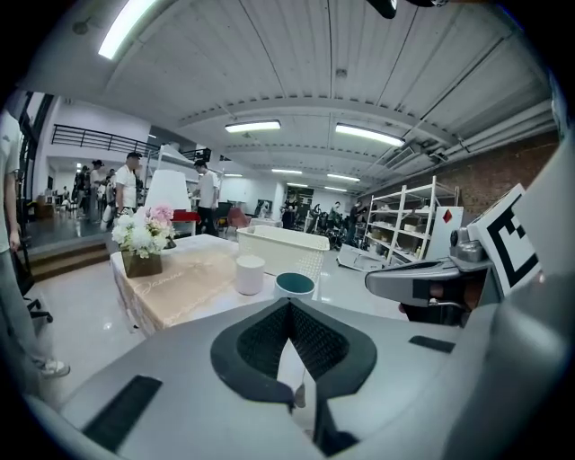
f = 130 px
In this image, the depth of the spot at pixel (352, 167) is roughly 404 cm.
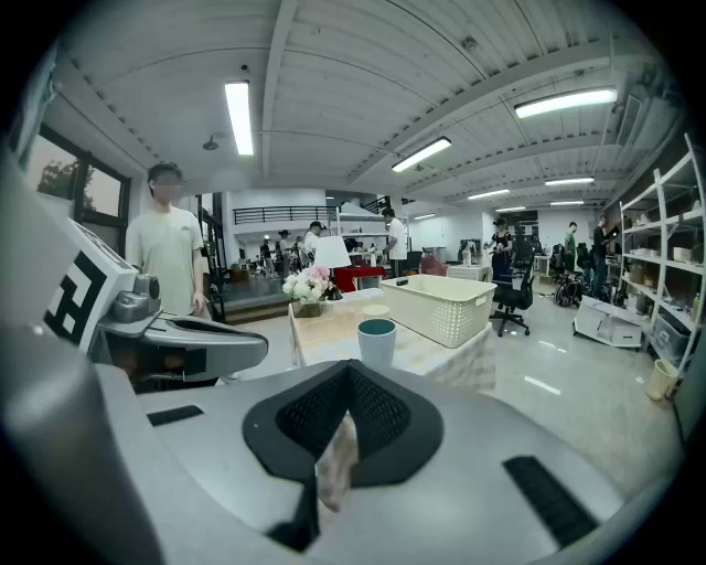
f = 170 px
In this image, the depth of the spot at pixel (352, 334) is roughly 54 cm.
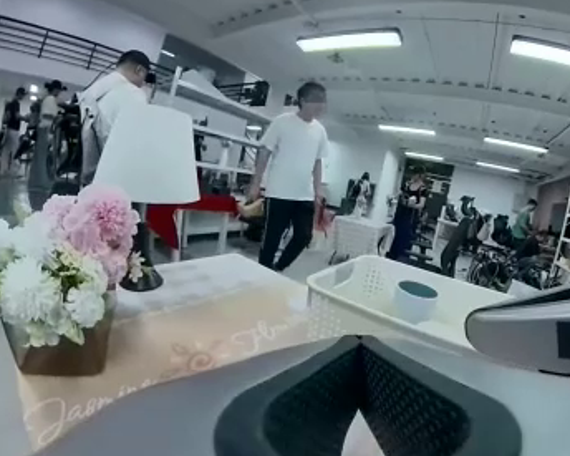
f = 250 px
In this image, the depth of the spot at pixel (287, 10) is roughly 222 cm.
